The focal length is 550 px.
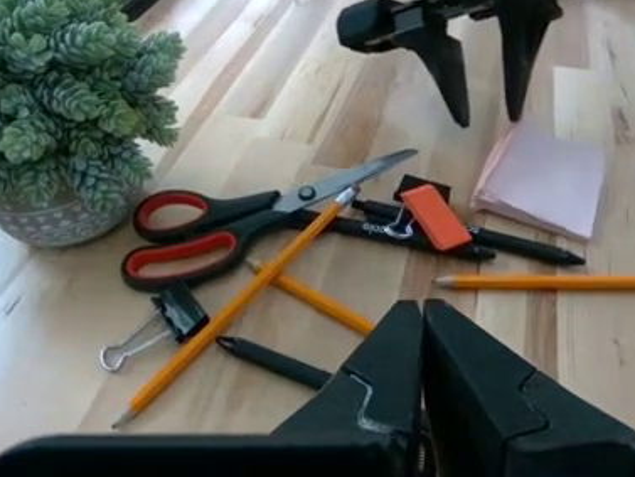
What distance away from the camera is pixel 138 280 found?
0.319 metres

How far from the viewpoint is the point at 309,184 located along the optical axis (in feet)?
1.152

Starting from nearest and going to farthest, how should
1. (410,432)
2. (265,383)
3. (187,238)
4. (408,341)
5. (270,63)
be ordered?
(410,432)
(408,341)
(265,383)
(187,238)
(270,63)

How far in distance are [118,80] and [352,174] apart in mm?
145

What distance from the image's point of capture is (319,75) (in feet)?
1.542

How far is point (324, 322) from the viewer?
0.973 ft

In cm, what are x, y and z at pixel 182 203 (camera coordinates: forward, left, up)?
(35.9, 8.5, 2.3)

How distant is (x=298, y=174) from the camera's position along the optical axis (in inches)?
15.11

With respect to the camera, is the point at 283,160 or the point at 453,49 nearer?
the point at 453,49

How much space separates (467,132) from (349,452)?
0.394m

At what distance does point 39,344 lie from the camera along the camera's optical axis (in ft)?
0.999

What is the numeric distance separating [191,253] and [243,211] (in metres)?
0.040

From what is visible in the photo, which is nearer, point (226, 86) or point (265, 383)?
point (265, 383)

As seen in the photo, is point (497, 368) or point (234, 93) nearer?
point (497, 368)

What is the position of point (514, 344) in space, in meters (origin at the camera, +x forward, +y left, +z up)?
(0.276, -0.103, -0.056)

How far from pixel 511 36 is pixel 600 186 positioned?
4.63 inches

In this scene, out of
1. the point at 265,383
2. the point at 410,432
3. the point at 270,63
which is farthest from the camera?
the point at 270,63

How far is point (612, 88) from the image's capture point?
16.85 inches

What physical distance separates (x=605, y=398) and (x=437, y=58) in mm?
229

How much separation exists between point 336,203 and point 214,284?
3.41 inches

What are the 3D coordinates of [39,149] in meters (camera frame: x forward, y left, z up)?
(0.268, 0.128, 0.042)

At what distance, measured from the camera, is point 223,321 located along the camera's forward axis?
0.298 m

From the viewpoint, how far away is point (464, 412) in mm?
71
